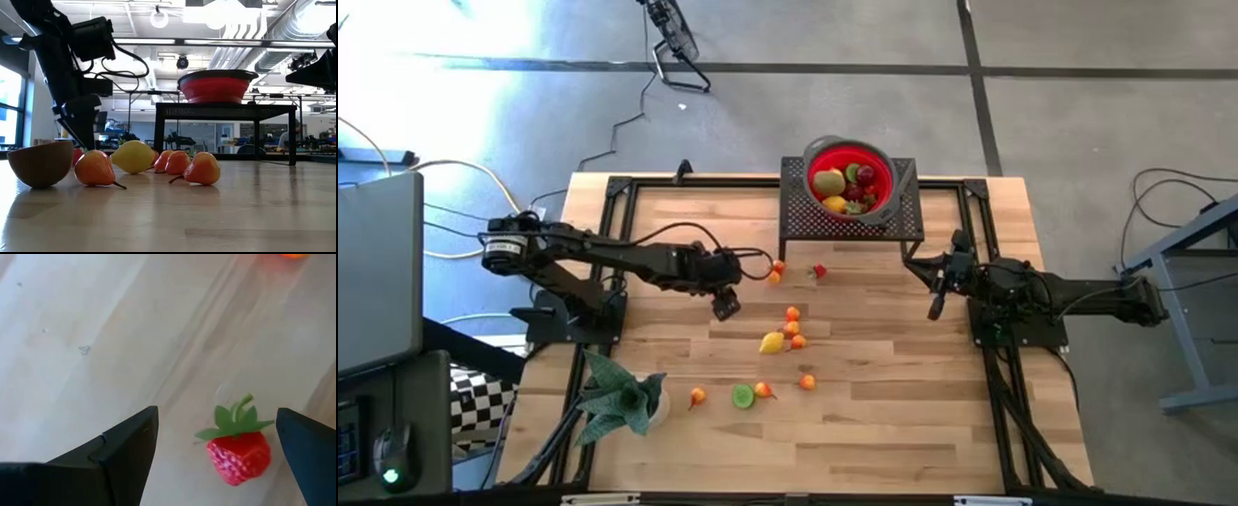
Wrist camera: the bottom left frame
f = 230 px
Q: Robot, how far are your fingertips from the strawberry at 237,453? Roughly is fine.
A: 0.02 m.
